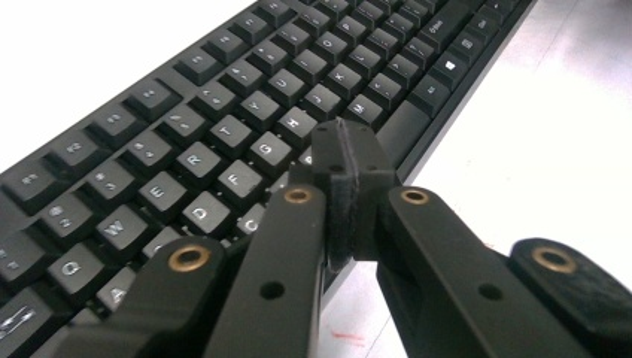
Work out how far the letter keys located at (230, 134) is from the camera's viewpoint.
Roughly 0.140 m
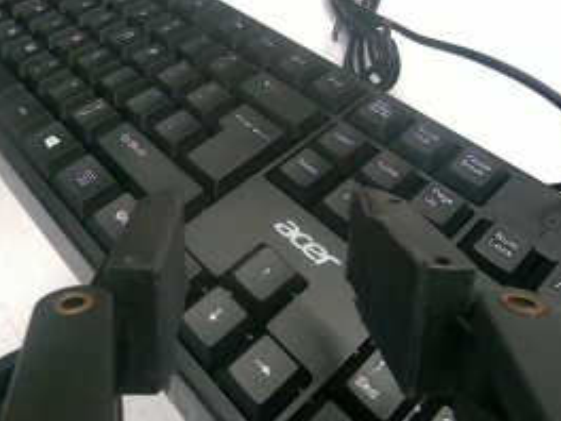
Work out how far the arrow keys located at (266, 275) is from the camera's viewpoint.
Roughly 0.133 m
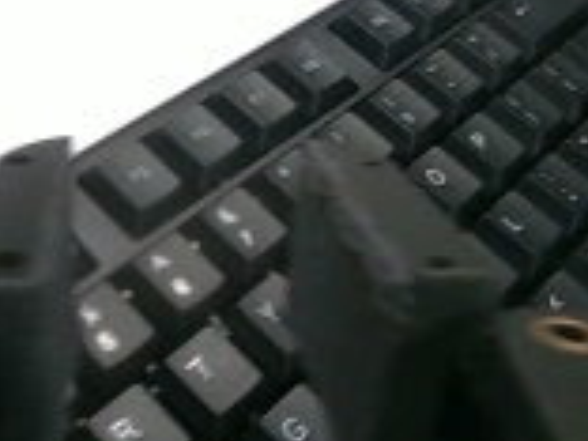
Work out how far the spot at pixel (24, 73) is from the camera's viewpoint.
Roughly 0.204 m
